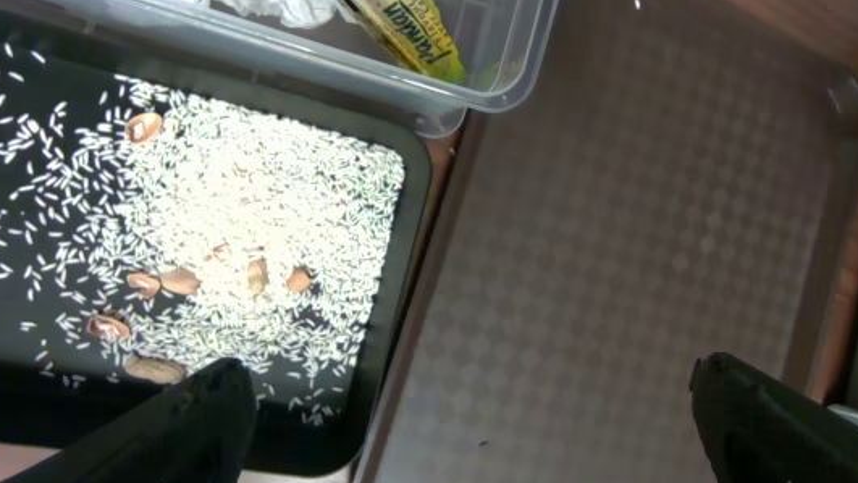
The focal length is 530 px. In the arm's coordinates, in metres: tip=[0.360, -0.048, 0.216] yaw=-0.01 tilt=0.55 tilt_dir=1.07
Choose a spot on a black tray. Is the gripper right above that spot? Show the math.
Black tray: at (15, 407)
Spot straight below the gripper: (361, 264)
Offset right in the image ~ -0.168 m
Offset up in the image ~ -0.068 m
Image right, in the arm's axes = (cos(yaw), sin(yaw)) = (cos(-0.01), sin(-0.01)) = (1.000, -0.010)
Image up, in the arm's axes = (-sin(yaw), cos(yaw)) = (0.010, 1.000)
Move = offset right * image right + offset up * image up = -0.168 * (1.000, -0.010) + (-0.068) * (0.010, 1.000) = (-0.169, -0.066) m
New position = tip + move = (0.360, -0.048) + (-0.169, -0.066) = (0.191, -0.114) m
Distance to move = sqrt((-0.169)**2 + (-0.066)**2) = 0.181 m
Lined up (within 0.02 m)? 0.181 >= 0.02, so no
